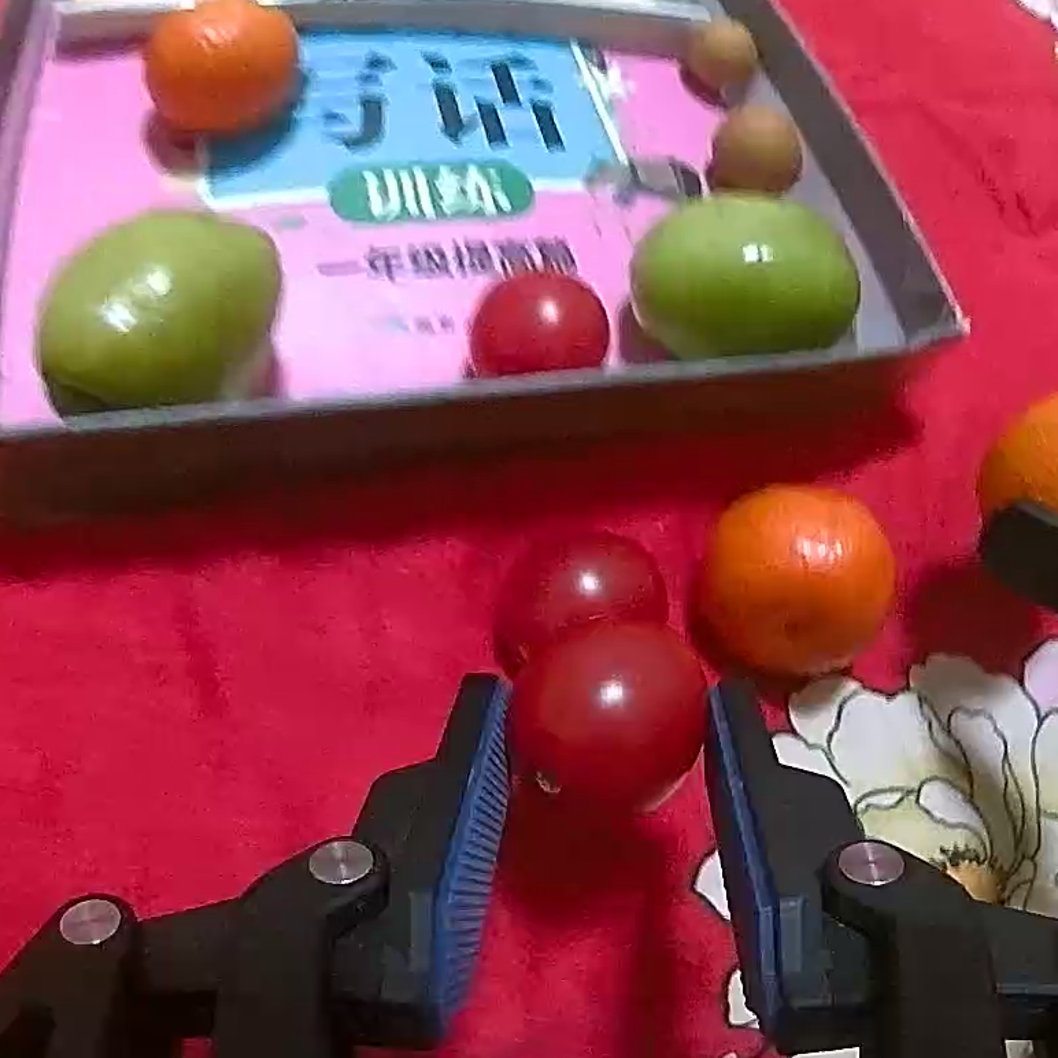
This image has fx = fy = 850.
**Question:** I'm curious how wide the small red tomato located at <614, 706> is.
A) 27 mm B) 6 mm C) 16 mm D) 9 mm
**Answer:** A

**Question:** What is the distance between the small red tomato located at <614, 706> and the green oval fruit located at <736, 273>, measured point to point?
A) 102 mm B) 50 mm C) 12 mm D) 24 mm
**Answer:** A

**Question:** distance from camera to the large orange mandarin located at <796, 570>?
A) 163 mm B) 305 mm
**Answer:** A

